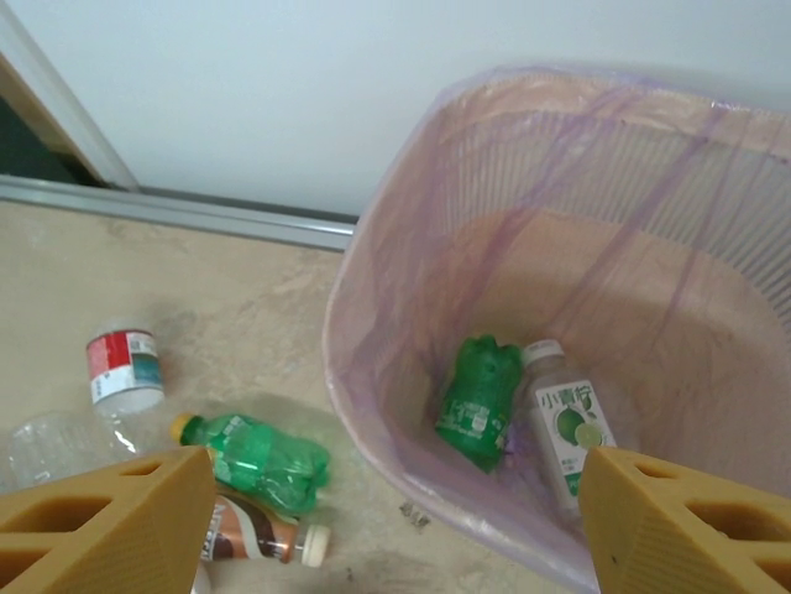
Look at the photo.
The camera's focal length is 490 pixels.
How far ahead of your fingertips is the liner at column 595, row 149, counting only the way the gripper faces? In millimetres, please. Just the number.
234
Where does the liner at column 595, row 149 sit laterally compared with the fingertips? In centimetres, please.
right by 12
